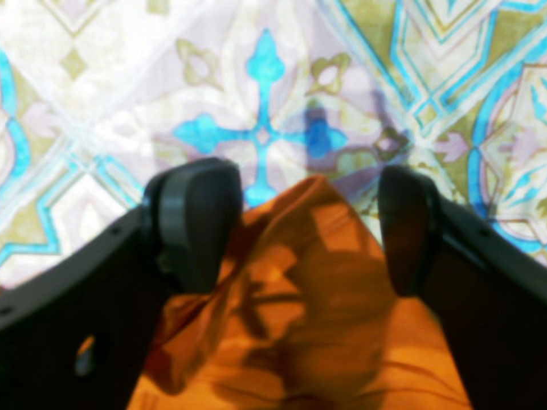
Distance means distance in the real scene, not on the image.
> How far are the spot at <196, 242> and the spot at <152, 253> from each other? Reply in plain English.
The Euclidean distance from the spot at <196, 242> to the spot at <152, 253> measures 1.1cm.
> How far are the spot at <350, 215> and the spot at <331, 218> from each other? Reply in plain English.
The Euclidean distance from the spot at <350, 215> to the spot at <331, 218> measures 0.7cm.
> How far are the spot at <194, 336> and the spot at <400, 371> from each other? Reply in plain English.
The Euclidean distance from the spot at <194, 336> to the spot at <400, 371> measures 8.2cm.
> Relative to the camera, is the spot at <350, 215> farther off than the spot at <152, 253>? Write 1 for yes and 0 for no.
1
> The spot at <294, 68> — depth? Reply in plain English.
Measured from the camera, the spot at <294, 68> is 10.4cm away.
